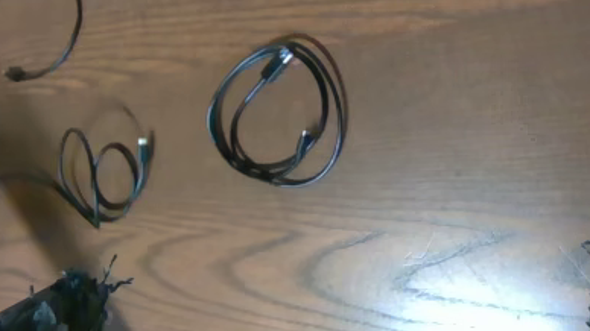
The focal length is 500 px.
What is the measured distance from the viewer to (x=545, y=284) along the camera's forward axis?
15.07 inches

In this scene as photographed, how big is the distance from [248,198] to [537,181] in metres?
0.278

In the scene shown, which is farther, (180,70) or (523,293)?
(180,70)

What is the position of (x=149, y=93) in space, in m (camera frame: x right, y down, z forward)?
(-0.165, -0.083, 0.576)

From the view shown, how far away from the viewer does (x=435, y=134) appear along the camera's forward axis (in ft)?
1.372

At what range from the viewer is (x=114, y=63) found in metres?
0.600

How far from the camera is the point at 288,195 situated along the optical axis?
0.494 m

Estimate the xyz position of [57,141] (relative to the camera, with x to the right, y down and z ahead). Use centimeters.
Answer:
(-30.3, -3.1, 65.7)

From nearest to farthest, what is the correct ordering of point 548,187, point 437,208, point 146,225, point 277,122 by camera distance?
point 548,187 → point 437,208 → point 277,122 → point 146,225

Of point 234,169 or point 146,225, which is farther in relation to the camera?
point 146,225

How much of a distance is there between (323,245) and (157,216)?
210 millimetres

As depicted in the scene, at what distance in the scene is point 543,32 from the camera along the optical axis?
14.56 inches

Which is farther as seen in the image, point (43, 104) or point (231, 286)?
point (43, 104)

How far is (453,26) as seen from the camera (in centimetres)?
40.4

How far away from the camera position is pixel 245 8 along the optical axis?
50.5 centimetres

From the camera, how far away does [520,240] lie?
1.278 ft

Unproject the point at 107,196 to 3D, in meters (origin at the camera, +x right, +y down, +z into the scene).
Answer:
(-0.224, 0.036, 0.617)

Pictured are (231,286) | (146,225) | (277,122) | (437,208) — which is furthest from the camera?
(146,225)

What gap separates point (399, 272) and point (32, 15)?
1.889 ft

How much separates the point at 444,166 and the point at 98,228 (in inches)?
16.95

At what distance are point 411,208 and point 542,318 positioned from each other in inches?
5.33

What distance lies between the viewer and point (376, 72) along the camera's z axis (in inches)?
17.35

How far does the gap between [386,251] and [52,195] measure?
45.3 centimetres
